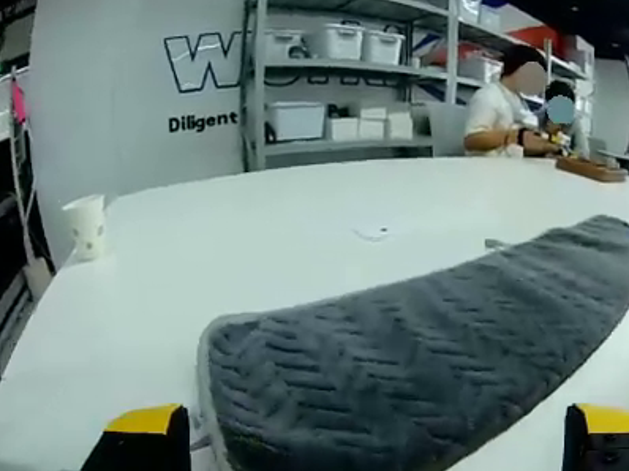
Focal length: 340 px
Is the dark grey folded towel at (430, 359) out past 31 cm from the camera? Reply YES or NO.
NO
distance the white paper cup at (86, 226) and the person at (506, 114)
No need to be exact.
It comes to 176 cm.
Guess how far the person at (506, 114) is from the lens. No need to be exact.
Around 143 cm.
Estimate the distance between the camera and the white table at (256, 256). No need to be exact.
The white table at (256, 256) sits about 40 cm away.
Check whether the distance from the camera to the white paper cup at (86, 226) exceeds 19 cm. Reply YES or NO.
YES
